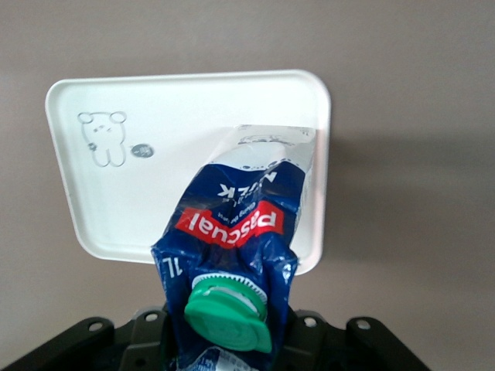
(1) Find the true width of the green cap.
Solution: 31 mm
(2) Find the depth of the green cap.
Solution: 105 mm
